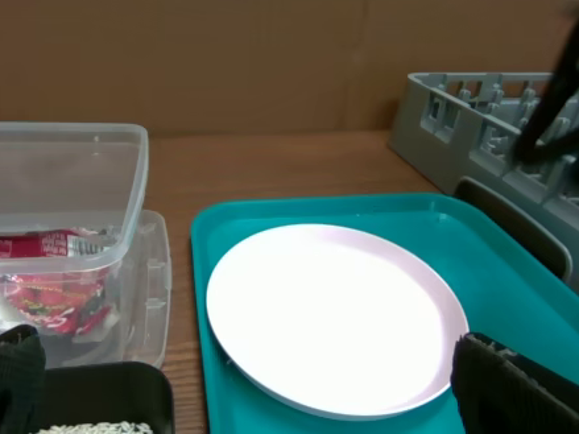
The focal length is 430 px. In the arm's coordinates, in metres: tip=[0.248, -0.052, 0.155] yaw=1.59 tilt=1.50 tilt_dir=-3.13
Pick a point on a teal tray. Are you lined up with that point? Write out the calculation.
Teal tray: pixel (522, 308)
Spot straight below the gripper: below the picture
Error right in the picture ≈ 0.235 m
Error up in the picture ≈ 0.189 m
Picture right, in the arm's axes = (cos(yaw), sin(yaw)) = (cos(1.59), sin(1.59)) = (-0.019, 1.000)
Picture up, in the arm's axes = (-sin(yaw), cos(yaw)) = (-1.000, -0.019)
Move = error right · picture right + error up · picture up = 0.235 · (-0.019, 1.000) + 0.189 · (-1.000, -0.019) = (-0.193, 0.231) m
Target = tip + move = (0.248, -0.052) + (-0.193, 0.231) = (0.055, 0.179) m
Length of the move = √((-0.193)² + 0.231²) = 0.301 m
Lined up (within 0.02 m)? 0.301 ≥ 0.02, so no
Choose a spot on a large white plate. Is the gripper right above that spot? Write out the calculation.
Large white plate: pixel (338, 319)
Spot straight below the gripper: below the picture
Error right in the picture ≈ 0.077 m
Error up in the picture ≈ 0.165 m
Picture right, in the arm's axes = (cos(yaw), sin(yaw)) = (cos(1.59), sin(1.59)) = (-0.019, 1.000)
Picture up, in the arm's axes = (-sin(yaw), cos(yaw)) = (-1.000, -0.019)
Move = error right · picture right + error up · picture up = 0.077 · (-0.019, 1.000) + 0.165 · (-1.000, -0.019) = (-0.166, 0.074) m
Target = tip + move = (0.248, -0.052) + (-0.166, 0.074) = (0.082, 0.022) m
Length of the move = √((-0.166)² + 0.074²) = 0.182 m
Lined up (within 0.02 m)? 0.182 ≥ 0.02, so no
